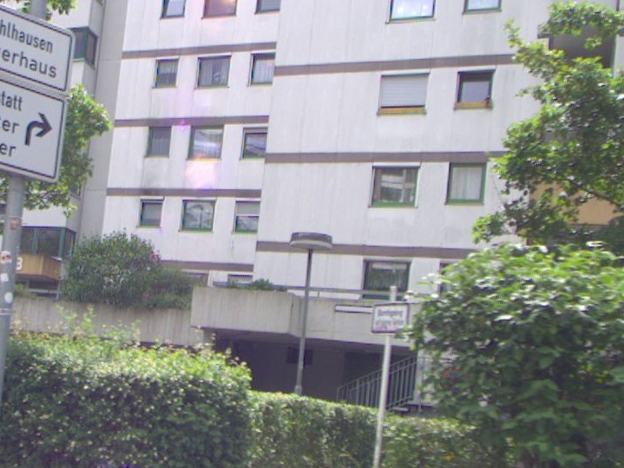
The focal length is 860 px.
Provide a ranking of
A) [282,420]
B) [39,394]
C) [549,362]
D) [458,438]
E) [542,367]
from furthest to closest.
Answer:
[282,420] > [39,394] > [458,438] > [542,367] > [549,362]

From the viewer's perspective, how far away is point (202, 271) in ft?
108

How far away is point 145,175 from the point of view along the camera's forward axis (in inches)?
1351

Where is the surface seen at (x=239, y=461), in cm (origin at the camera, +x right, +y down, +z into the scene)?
(-66, 200, 775)

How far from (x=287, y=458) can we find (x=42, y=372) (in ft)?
9.66

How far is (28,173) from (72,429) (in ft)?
7.22

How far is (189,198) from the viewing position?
33.7 metres

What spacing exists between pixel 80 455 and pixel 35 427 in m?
0.53

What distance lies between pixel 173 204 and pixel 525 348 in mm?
28966

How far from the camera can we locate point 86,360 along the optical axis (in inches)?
292

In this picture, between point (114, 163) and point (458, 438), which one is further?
point (114, 163)

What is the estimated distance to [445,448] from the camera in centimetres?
639

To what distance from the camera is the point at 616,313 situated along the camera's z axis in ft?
18.5

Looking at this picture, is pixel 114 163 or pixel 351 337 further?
pixel 114 163

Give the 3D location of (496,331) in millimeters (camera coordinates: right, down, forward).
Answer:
(1196, 638, 6054)

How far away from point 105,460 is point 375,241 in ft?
66.6

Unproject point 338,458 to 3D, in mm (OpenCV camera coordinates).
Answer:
(311, 2616, 10480)

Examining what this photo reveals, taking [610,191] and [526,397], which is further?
[610,191]

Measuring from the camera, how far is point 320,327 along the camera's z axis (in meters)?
22.5

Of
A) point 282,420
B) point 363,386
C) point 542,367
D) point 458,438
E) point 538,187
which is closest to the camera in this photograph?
point 542,367

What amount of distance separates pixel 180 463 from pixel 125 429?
0.56m

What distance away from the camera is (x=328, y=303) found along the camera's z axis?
22578 millimetres

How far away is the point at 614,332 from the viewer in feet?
18.3
